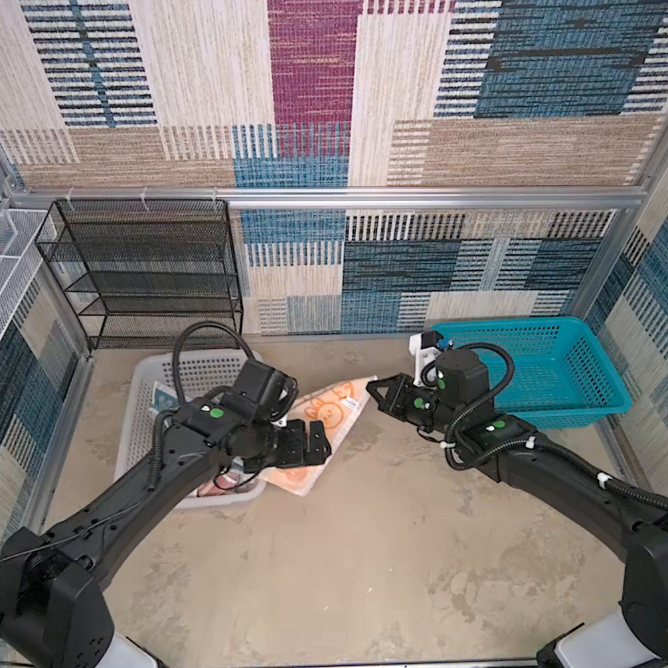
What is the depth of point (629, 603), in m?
0.484
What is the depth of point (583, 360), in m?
1.090
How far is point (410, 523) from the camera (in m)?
0.925
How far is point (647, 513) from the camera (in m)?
0.477
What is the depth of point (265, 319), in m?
1.223
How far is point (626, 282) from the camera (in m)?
1.038
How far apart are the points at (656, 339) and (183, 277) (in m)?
0.970
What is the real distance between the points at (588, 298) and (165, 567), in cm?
106.9
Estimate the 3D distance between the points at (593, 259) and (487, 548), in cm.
67.5
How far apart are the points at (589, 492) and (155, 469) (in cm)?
44.6
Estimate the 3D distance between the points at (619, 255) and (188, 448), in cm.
99.8
